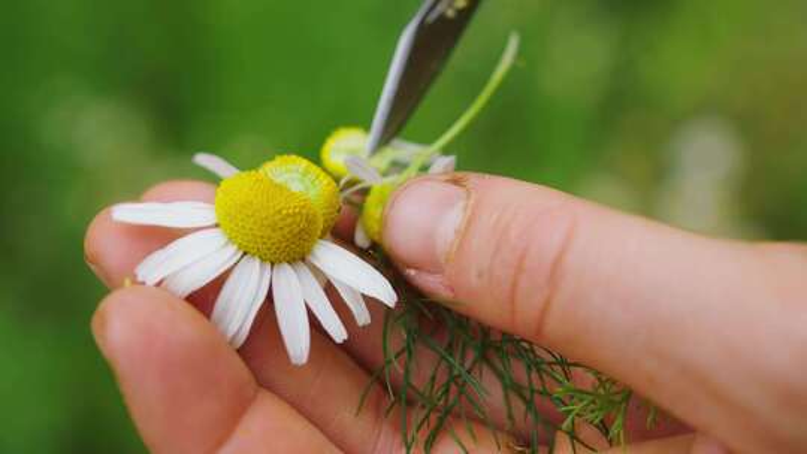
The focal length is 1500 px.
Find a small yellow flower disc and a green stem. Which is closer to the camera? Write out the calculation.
Small yellow flower disc: pixel (266, 218), depth ≈ 14.8 cm
Green stem: pixel (472, 108), depth ≈ 16.9 cm
Comparison: 14.8 < 16.9
Closer: small yellow flower disc
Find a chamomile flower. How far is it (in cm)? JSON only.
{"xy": [262, 250], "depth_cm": 14.9}
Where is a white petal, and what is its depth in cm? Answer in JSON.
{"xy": [166, 214], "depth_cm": 15.0}
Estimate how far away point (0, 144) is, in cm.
22.2
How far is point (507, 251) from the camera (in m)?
0.145
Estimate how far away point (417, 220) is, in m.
0.151
